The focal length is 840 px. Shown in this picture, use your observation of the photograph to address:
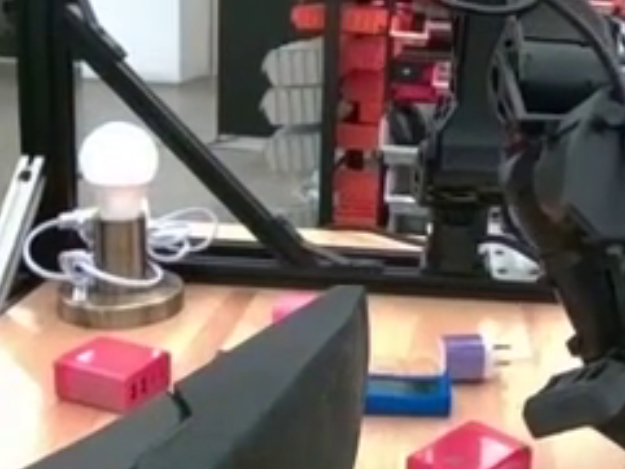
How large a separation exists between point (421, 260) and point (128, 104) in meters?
0.291

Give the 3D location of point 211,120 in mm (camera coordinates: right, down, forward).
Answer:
(-541, -648, 4923)

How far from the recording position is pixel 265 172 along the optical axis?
360.0 centimetres

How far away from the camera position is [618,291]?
0.435 metres

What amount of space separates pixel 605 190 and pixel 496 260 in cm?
38.3

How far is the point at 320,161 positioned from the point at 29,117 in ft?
6.947

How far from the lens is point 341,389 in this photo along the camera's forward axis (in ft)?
0.308

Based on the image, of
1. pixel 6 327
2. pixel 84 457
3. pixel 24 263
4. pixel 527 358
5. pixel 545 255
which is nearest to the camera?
pixel 84 457

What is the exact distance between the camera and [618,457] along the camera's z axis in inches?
19.59

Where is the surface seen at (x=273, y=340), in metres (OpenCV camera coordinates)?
(-0.003, 0.011, 0.090)

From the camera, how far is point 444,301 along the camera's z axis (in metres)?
0.743

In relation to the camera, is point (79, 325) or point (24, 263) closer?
point (79, 325)

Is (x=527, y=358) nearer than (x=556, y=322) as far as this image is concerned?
Yes

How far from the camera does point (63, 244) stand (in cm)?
77.1

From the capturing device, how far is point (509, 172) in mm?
468

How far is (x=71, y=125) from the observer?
76.8cm

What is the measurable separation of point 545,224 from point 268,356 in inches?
15.07

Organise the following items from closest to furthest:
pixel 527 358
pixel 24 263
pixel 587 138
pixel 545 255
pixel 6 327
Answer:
pixel 587 138 < pixel 545 255 < pixel 527 358 < pixel 6 327 < pixel 24 263

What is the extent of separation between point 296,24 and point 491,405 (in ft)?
7.817

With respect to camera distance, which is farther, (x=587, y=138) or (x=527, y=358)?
(x=527, y=358)

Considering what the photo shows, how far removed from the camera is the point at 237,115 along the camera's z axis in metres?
4.518

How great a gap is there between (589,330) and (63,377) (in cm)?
33.1

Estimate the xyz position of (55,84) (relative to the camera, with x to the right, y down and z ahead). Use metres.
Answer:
(-0.209, -0.127, 0.753)
